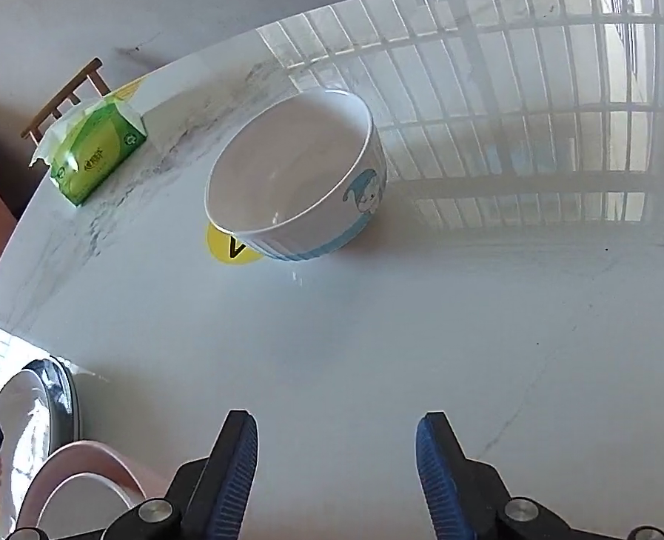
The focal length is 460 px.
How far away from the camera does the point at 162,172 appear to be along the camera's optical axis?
0.447m

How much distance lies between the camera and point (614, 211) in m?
0.209

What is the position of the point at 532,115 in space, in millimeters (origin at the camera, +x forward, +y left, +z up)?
(266, -130, 103)

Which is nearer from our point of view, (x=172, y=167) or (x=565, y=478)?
(x=565, y=478)

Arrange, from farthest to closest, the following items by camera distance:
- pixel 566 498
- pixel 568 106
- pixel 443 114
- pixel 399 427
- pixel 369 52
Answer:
1. pixel 369 52
2. pixel 443 114
3. pixel 568 106
4. pixel 399 427
5. pixel 566 498

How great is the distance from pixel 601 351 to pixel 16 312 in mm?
611

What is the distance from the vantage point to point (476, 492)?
8.1cm

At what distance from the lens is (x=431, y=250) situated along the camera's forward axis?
0.818 ft

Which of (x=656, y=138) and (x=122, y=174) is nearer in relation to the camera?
(x=656, y=138)

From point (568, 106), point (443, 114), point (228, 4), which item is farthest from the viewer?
point (228, 4)

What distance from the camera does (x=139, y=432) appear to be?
0.921ft

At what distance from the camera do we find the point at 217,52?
562mm

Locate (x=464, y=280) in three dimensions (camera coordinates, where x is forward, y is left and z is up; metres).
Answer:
(0.231, -0.069, -0.005)

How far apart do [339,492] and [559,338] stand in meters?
0.129

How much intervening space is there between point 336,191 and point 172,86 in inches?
18.59

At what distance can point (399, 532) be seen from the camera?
0.179 m

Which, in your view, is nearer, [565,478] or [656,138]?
[565,478]

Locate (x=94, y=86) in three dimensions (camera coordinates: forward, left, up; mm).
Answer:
(1305, 797, 637)

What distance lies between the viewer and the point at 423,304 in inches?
9.26

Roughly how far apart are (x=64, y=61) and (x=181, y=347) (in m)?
1.551

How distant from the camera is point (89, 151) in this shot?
1.596ft

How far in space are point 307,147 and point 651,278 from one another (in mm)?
223

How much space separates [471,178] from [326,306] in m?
0.116
